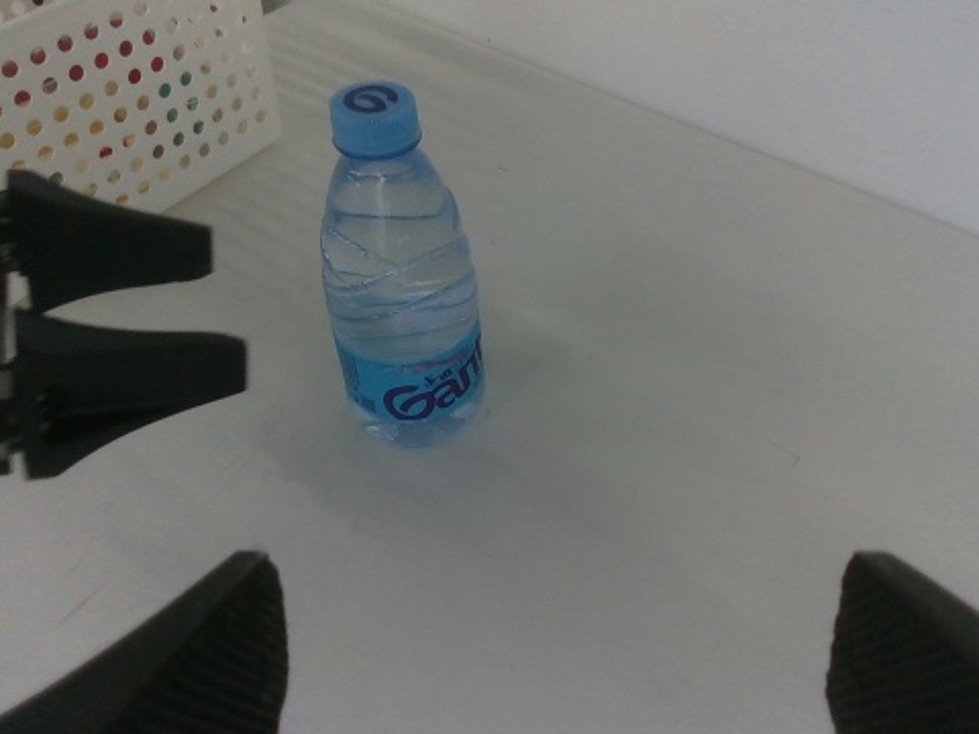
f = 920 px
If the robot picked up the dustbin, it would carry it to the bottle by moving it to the right in the frame.
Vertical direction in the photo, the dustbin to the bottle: down.
